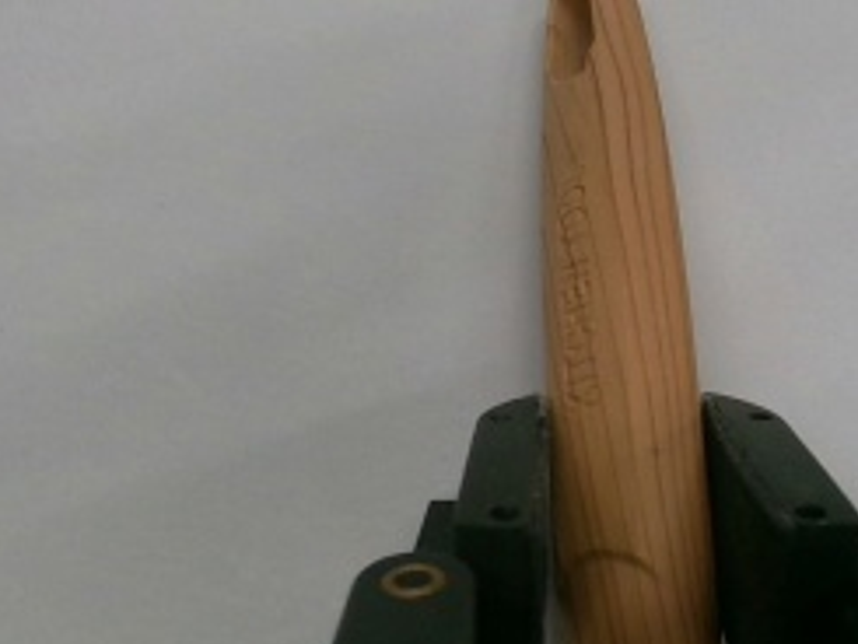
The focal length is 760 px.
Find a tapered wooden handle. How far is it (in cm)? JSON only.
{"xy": [632, 540], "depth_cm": 8.7}
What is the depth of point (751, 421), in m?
0.091
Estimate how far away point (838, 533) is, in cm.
7.2
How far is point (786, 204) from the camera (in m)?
0.132
